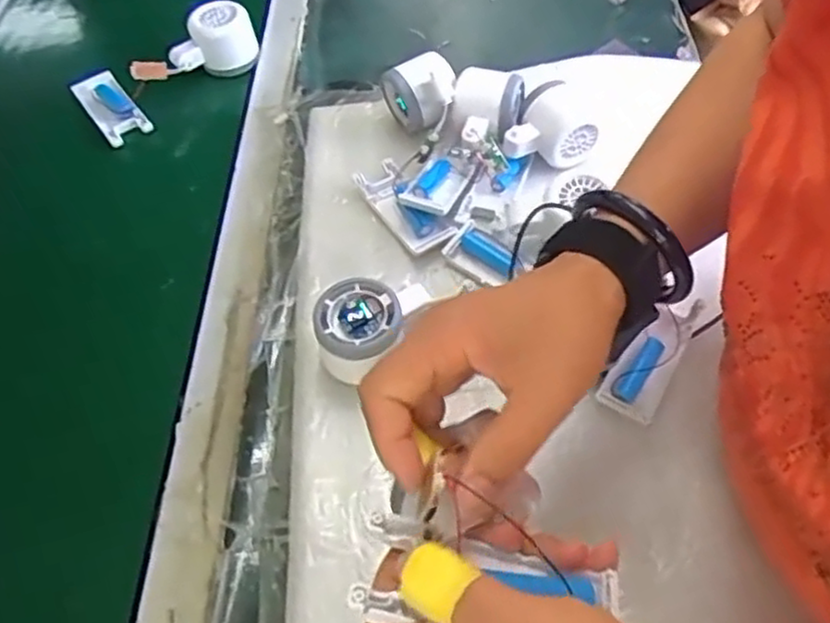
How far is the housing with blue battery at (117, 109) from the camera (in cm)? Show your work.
Edges: (76, 82), (123, 145)
True size ≈ 7.5 cm
Size in pixels = √((123 - 76)² + (145 - 82)²) = 79 px
Focal length ≈ 720 px
Depth = focal length × true size / size in pixels = 720 × 7.5 / 79 = 68.4 cm
